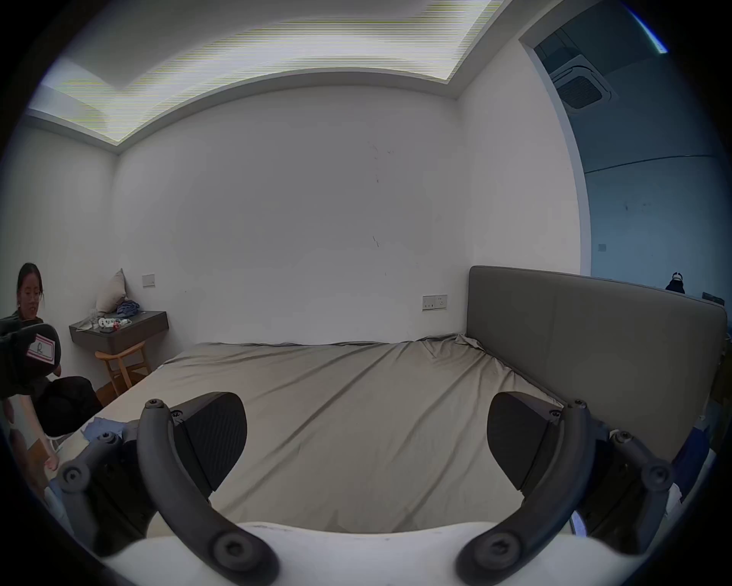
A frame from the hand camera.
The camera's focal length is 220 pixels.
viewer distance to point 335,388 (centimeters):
87.9
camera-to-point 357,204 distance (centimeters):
125.3
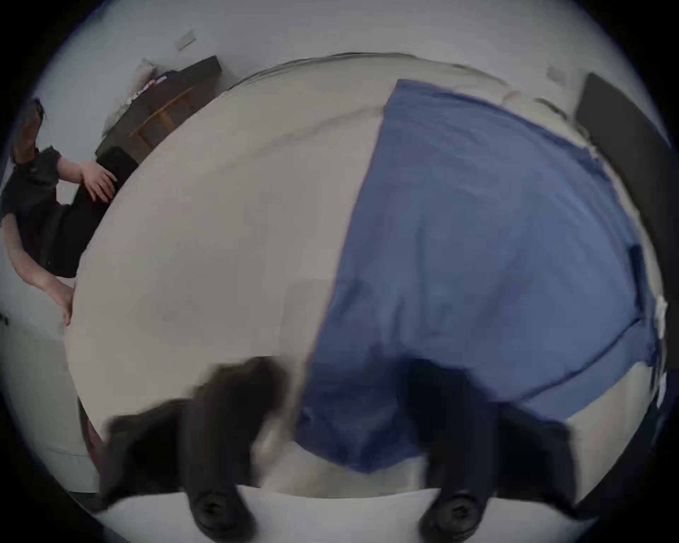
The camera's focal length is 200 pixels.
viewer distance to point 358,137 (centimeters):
18.2
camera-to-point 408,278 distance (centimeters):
16.0
